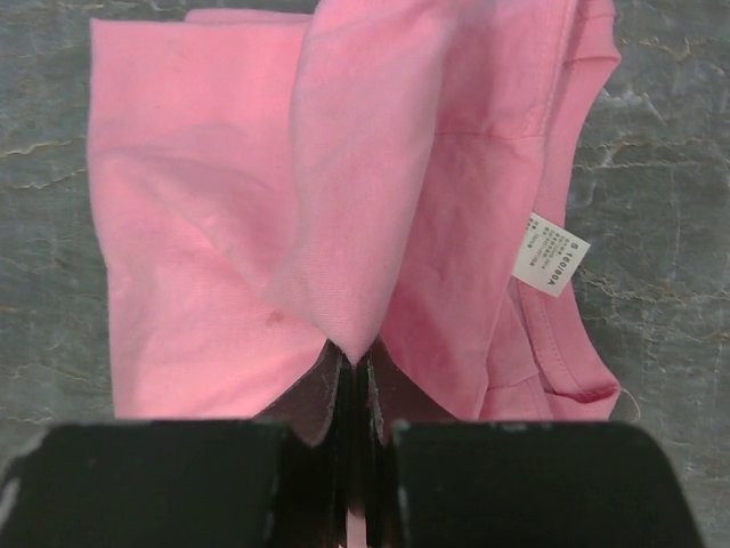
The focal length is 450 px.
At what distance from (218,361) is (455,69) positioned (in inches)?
6.25

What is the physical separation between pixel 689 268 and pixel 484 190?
0.11 meters

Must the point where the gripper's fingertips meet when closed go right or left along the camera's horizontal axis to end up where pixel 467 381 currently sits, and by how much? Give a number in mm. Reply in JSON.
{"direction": "right", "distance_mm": 45}

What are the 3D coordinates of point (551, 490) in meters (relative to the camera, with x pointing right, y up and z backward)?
(0.013, -0.015, -0.031)

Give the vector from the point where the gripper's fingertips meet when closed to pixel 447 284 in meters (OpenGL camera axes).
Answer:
(0.038, 0.017, -0.039)

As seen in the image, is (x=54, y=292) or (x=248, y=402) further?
(x=54, y=292)

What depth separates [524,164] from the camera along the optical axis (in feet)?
0.64

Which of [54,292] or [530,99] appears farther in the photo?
[54,292]

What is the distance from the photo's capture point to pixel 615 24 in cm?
20.7

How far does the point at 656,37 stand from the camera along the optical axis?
20.5 cm

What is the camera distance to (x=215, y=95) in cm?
20.9

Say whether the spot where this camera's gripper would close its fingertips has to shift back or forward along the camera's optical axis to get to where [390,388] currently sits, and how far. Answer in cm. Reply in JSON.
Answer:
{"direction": "back", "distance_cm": 5.6}

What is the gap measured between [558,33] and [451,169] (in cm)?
7.1

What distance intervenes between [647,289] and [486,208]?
9.0 cm

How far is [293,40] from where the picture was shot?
201 mm

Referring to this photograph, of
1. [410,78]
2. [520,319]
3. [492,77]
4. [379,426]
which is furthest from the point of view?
[520,319]

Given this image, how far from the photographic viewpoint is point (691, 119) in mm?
204

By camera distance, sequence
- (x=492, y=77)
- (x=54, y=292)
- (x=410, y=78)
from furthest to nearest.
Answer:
(x=54, y=292)
(x=492, y=77)
(x=410, y=78)

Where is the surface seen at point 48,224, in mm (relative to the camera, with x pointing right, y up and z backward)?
(-187, 30, -262)

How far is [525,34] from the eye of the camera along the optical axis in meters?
0.18

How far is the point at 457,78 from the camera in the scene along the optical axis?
0.18 meters

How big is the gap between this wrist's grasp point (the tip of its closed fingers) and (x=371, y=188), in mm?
49

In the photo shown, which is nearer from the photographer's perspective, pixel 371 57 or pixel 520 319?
pixel 371 57

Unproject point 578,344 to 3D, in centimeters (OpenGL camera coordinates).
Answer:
(10.0, -3.2, -20.5)

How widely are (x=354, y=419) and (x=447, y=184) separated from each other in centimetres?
12.7

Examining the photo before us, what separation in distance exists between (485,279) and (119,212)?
0.17m

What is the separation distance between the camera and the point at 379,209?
0.13 m
